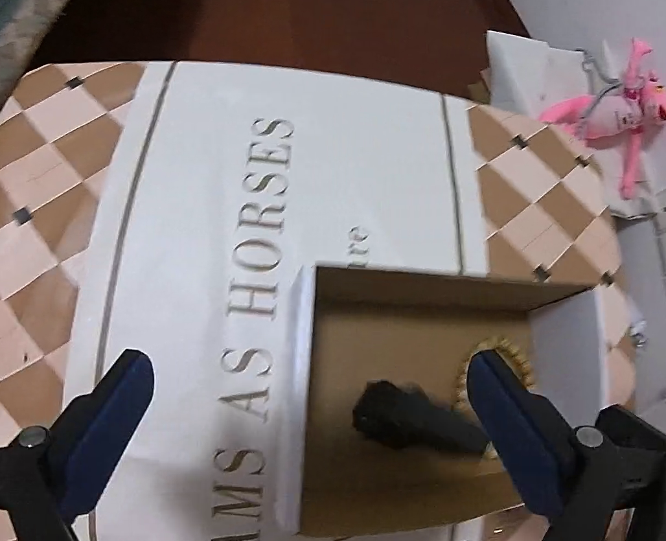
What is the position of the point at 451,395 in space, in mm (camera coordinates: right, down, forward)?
(77, 81, 241)

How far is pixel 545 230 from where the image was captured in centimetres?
29.6

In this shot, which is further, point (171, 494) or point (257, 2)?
point (257, 2)

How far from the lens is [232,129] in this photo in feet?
0.864

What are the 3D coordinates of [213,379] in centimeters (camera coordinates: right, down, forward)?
(-6.8, 6.4, 21.7)

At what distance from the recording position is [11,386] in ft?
0.600

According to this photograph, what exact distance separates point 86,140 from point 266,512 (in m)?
0.277

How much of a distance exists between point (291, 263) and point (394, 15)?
3.520ft

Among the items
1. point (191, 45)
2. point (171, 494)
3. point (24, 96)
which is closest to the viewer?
point (171, 494)

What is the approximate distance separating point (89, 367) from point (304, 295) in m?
0.144

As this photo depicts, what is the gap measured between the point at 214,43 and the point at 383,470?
966 mm

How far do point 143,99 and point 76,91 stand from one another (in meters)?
0.064

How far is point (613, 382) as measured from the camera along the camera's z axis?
0.272 meters

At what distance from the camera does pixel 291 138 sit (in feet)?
0.888

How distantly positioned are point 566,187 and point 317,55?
76.7 cm

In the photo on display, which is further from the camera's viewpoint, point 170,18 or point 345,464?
point 170,18

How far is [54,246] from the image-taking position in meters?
0.213

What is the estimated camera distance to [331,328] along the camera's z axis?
0.236 metres

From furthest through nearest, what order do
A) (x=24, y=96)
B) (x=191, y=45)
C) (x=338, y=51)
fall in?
(x=338, y=51) → (x=191, y=45) → (x=24, y=96)

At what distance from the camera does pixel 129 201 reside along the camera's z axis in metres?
0.233

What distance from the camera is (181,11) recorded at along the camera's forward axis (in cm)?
84.3

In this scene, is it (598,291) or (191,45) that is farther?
(191,45)

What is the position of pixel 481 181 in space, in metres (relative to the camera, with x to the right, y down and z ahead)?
(0.118, -0.068, 0.295)
